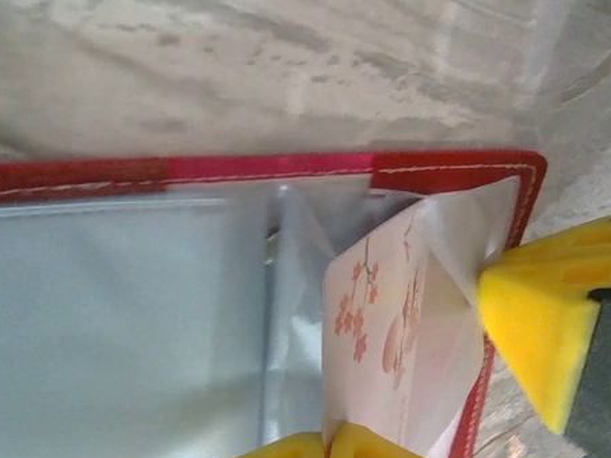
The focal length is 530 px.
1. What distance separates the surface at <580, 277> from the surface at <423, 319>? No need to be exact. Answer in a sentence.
Measured in 3D, the distance from the surface at <580, 277> to the surface at <423, 319> is 0.04 m.
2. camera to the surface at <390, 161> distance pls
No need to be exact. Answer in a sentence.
The depth of the surface at <390, 161> is 0.11 m.
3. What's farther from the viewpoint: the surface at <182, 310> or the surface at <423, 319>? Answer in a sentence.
Between the surface at <182, 310> and the surface at <423, 319>, the greater distance from the camera belongs to the surface at <423, 319>.
